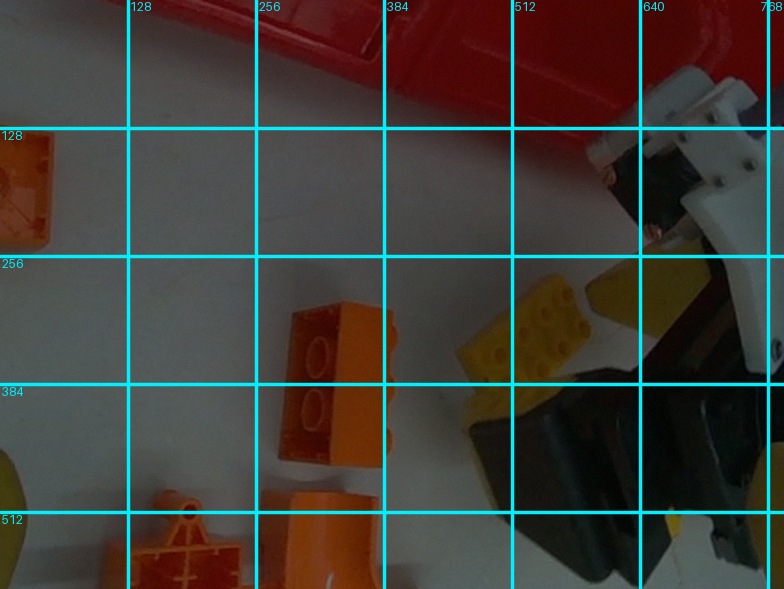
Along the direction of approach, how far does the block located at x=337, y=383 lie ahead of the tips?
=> Around 10.2 centimeters
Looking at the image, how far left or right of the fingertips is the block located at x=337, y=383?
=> Left: 1.3 centimeters
